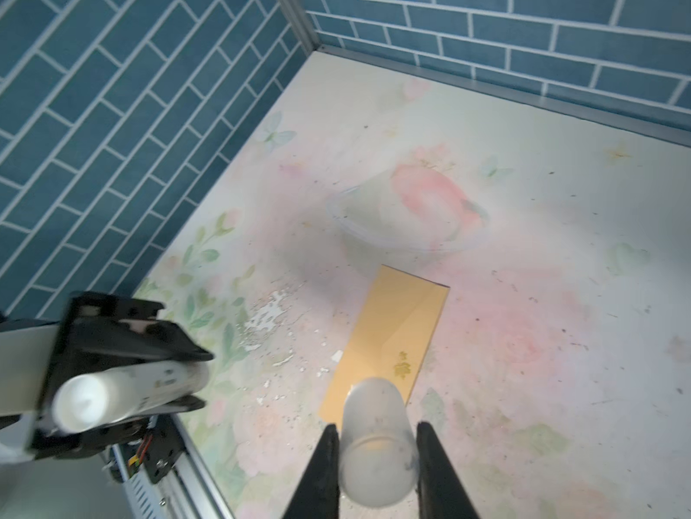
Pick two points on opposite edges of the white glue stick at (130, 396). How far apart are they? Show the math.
Actual size: about 2.4 cm
Endpoints: (122, 367), (136, 413)
Apparent size = sqrt((136 - 122)^2 + (413 - 367)^2) = 48 px
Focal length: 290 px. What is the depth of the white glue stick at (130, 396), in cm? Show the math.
Depth = focal length * actual size / apparent size = 290 * 2.4 / 48 = 14.5 cm
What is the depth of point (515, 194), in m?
0.41
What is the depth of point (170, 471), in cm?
46.5
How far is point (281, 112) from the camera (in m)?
0.66
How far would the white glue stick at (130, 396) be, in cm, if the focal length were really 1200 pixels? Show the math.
Depth = focal length * actual size / apparent size = 1200 * 2.4 / 48 = 60.0 cm
